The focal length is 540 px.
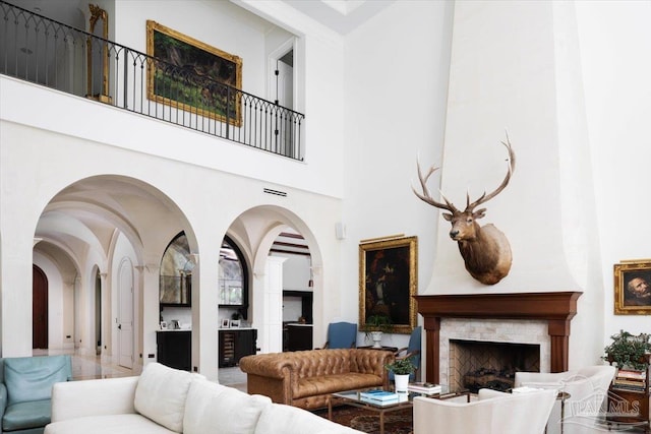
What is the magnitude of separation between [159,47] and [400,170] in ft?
14.9

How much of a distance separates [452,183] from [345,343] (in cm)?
336

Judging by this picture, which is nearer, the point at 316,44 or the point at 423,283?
the point at 423,283

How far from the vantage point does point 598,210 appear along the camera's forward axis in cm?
641

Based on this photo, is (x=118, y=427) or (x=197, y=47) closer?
(x=118, y=427)

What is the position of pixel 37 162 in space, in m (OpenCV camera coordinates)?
(-3.30, -0.63, 6.20)

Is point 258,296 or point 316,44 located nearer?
point 316,44

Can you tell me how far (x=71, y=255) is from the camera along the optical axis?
15961mm

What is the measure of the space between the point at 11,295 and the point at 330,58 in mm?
6600

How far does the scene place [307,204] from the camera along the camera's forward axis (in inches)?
368

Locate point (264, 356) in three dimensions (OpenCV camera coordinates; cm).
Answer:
(-77, 178, 690)

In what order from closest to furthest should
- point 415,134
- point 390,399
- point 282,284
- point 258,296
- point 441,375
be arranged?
point 390,399, point 441,375, point 415,134, point 258,296, point 282,284

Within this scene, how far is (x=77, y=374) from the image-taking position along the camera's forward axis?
35.1 feet

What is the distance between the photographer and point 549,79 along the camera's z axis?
6.38m

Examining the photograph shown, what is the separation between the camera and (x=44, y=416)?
4.93m

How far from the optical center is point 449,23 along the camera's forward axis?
817 centimetres

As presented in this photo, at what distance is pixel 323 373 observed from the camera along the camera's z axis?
730cm

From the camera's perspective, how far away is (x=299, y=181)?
920 cm

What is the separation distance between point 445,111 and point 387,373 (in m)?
3.99

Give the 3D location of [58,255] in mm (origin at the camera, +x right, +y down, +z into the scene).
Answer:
(-8505, 1231, 17219)

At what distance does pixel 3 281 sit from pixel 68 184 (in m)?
1.34

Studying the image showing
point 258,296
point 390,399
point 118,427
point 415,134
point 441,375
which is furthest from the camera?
point 258,296

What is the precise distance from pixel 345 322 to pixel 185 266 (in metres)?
4.67
